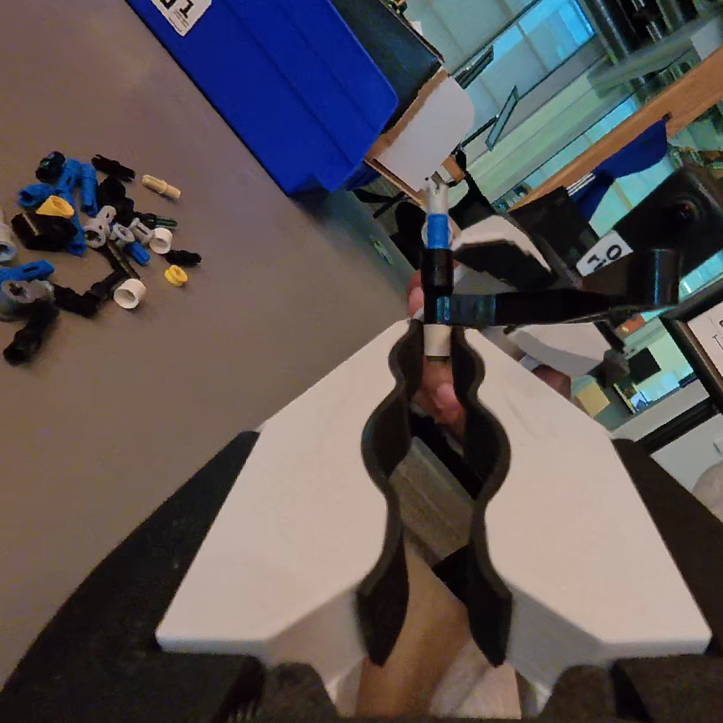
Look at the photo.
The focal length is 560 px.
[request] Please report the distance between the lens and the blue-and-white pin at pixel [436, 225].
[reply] 14 cm.
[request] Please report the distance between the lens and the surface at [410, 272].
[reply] 60 cm.
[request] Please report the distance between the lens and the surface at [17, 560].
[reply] 12 cm.
